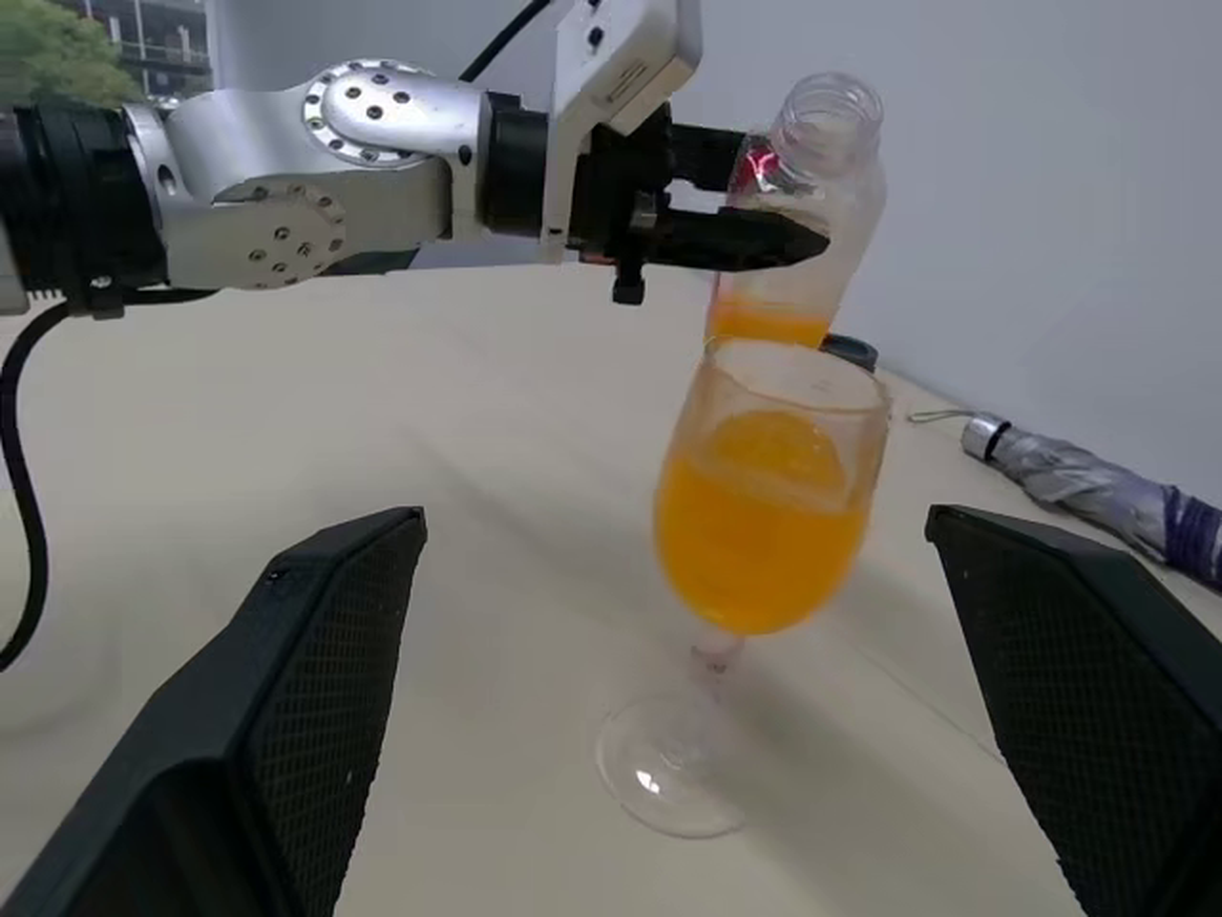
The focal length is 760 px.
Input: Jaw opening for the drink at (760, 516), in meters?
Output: Somewhere near 0.066 meters.
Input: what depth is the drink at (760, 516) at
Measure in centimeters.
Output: Its depth is about 21.7 centimeters.
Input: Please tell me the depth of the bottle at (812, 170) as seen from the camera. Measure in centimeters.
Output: Roughly 28.2 centimeters from the viewpoint.
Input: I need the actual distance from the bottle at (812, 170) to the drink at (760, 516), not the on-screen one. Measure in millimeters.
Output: Around 145 millimeters, point to point.
